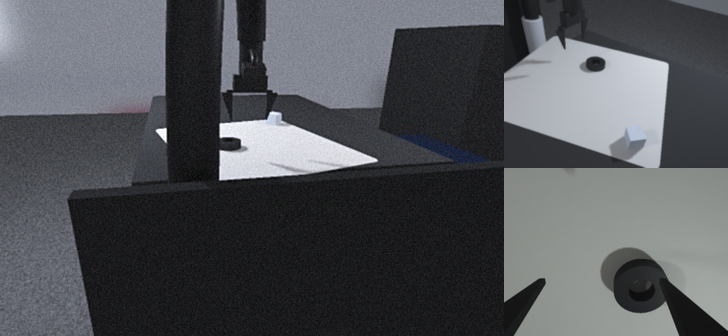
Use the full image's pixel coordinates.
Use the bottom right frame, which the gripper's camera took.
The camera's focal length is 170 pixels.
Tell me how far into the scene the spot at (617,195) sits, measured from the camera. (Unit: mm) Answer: 185 millimeters
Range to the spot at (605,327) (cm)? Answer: 25.8 centimeters
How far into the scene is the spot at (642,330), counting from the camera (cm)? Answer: 26.1 centimeters
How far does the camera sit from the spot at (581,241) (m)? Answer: 0.205 meters
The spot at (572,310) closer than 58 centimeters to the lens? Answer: yes
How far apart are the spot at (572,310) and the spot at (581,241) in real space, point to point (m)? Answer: 0.105 meters
